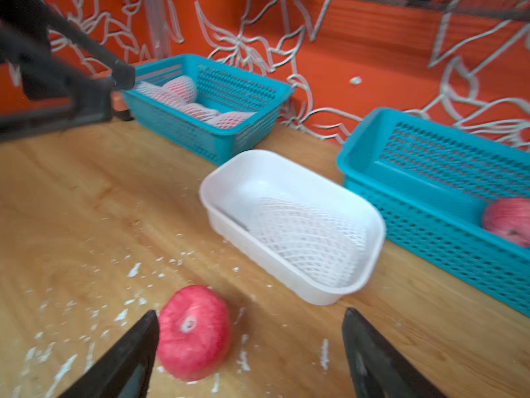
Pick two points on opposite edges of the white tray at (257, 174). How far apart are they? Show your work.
Physical span ≈ 25.8 cm
Edges: (223, 164), (369, 276)
Span in pixels = √((369 - 223)² + (276 - 164)²) = 184 px
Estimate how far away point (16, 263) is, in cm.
29.9
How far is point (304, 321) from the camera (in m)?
0.274
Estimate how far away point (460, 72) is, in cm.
40.0
